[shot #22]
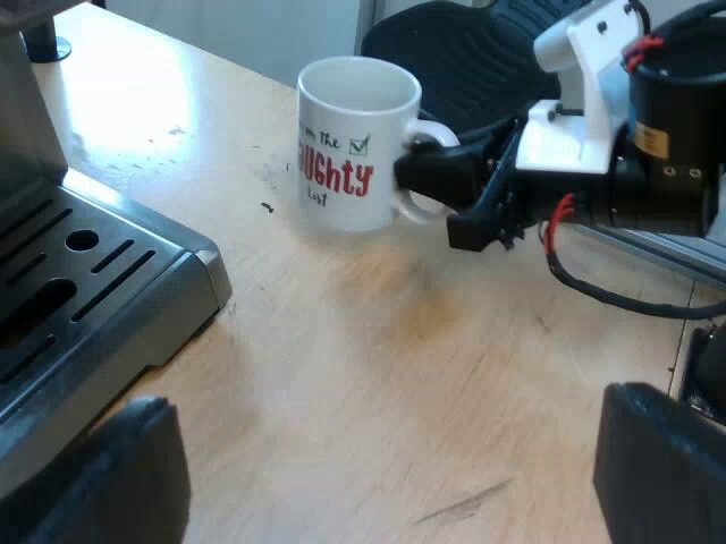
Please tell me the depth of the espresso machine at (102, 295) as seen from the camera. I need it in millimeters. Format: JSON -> {"answer_mm": 389}
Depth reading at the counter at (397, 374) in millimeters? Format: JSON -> {"answer_mm": 451}
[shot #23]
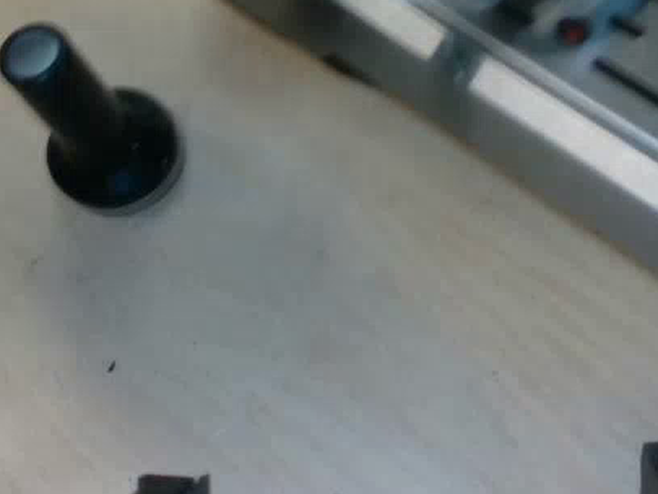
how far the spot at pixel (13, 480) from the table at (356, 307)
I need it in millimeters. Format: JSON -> {"answer_mm": 130}
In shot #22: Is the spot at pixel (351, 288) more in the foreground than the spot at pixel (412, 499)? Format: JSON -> {"answer": false}
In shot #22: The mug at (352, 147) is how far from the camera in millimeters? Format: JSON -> {"answer_mm": 433}
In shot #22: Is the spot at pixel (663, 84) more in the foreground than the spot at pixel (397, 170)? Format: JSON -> {"answer": true}
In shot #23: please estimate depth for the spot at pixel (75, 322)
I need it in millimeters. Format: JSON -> {"answer_mm": 364}
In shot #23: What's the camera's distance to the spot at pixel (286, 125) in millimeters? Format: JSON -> {"answer_mm": 382}
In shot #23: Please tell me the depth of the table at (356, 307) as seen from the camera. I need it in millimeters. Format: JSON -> {"answer_mm": 345}
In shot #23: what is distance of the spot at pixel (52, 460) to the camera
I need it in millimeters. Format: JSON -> {"answer_mm": 344}
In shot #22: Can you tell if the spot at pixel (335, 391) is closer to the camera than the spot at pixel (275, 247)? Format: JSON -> {"answer": true}
